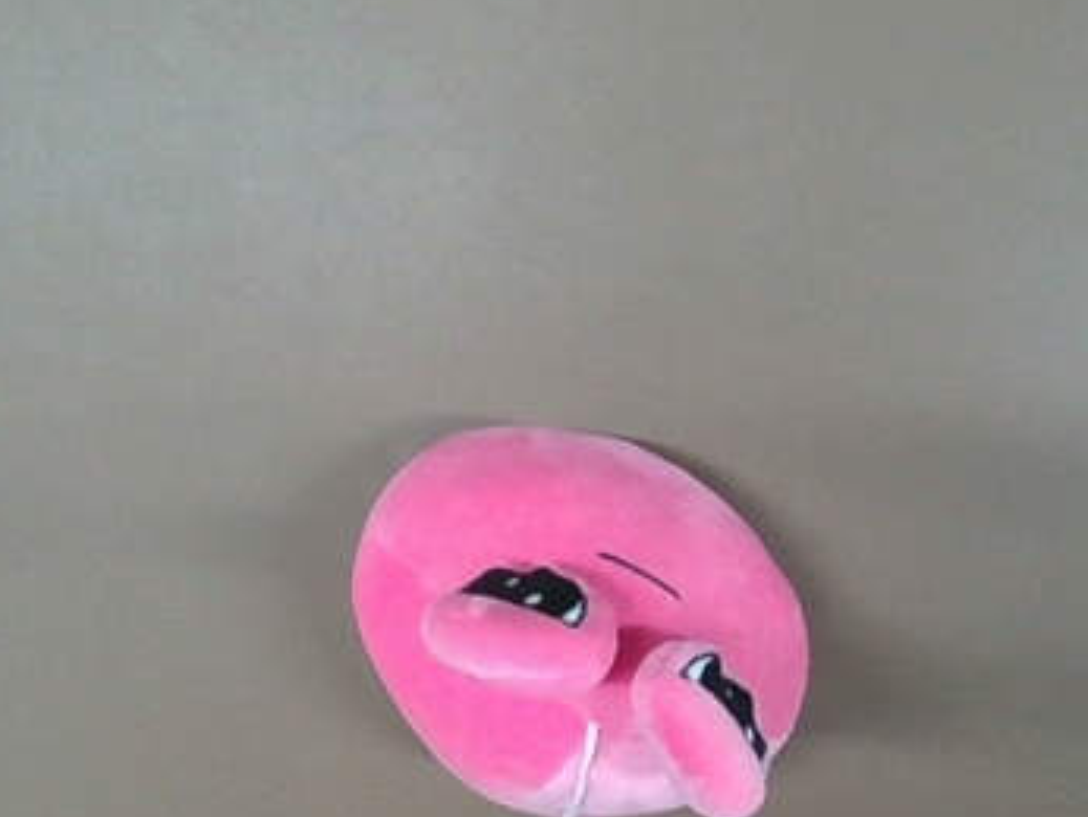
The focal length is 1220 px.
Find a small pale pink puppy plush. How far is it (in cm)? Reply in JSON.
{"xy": [580, 626], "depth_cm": 38.3}
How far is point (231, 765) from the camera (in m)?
0.584
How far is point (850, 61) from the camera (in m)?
0.493
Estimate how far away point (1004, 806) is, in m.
0.568
